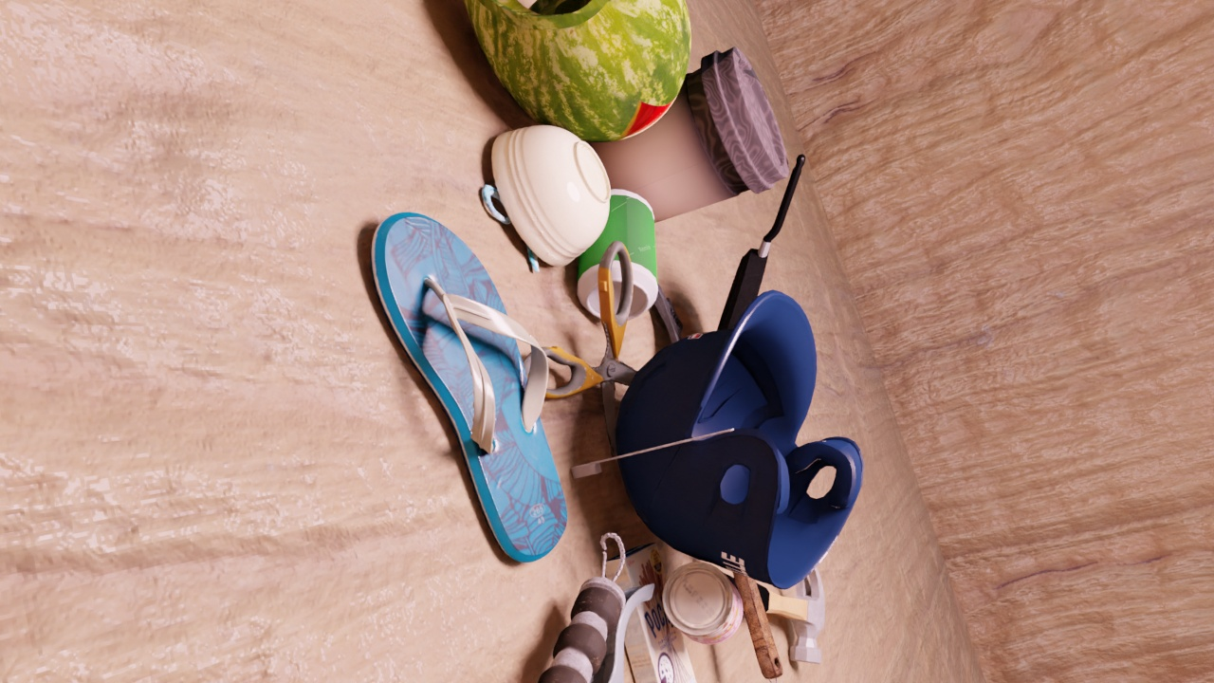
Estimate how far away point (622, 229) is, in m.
0.931
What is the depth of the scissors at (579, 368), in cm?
87.1
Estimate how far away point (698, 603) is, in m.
0.783
